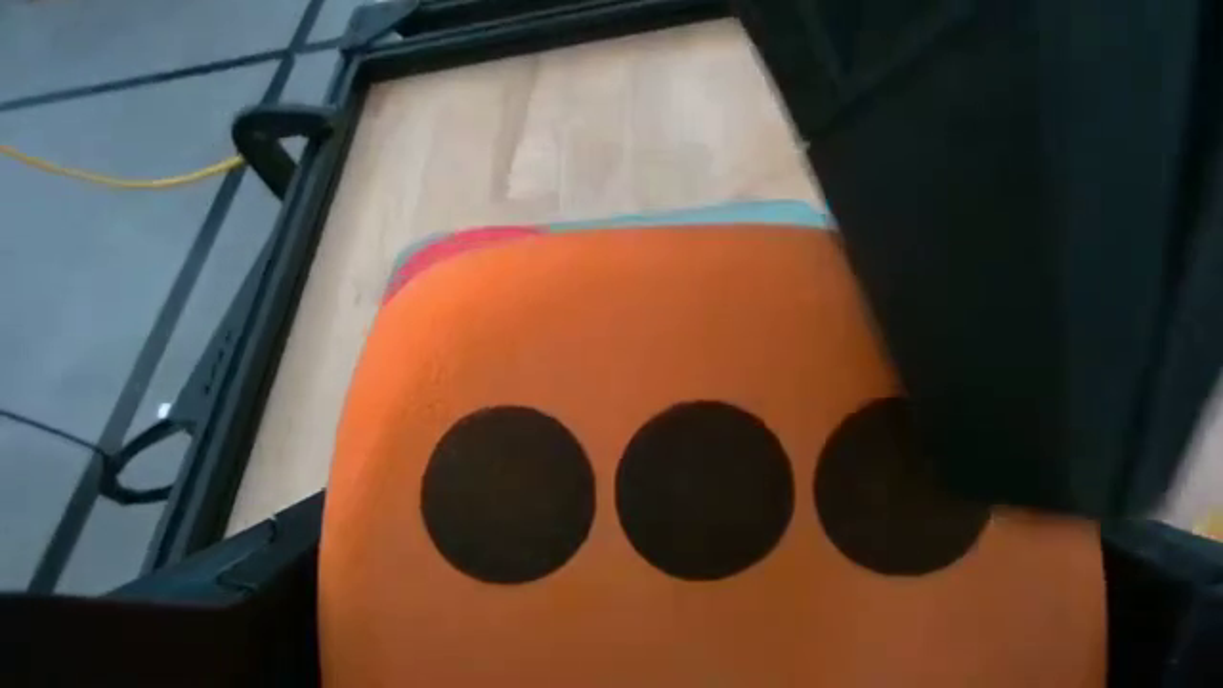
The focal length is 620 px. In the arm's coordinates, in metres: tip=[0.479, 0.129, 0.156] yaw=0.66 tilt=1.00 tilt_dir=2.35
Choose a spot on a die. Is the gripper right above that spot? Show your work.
Die: at (708, 459)
Going straight down, the gripper lands at: (673, 459)
Error right in the picture ≈ 0.008 m
Error up in the picture ≈ -0.023 m
Picture right, in the arm's axes = (cos(yaw), sin(yaw)) = (cos(0.66), sin(0.66)) = (0.790, 0.613)
Picture up, in the arm's axes = (-sin(yaw), cos(yaw)) = (-0.613, 0.790)
Move = error right × picture right + error up × picture up = 0.008 × (0.790, 0.613) + (-0.023) × (-0.613, 0.790) = (0.020, -0.013) m
Goal = tip + move = (0.479, 0.129) + (0.020, -0.013) = (0.499, 0.116) m
Distance to move = √(0.020² + (-0.013)²) = 0.024 m
Lined up (within 0.02 m)? 0.024 ≥ 0.02, so no
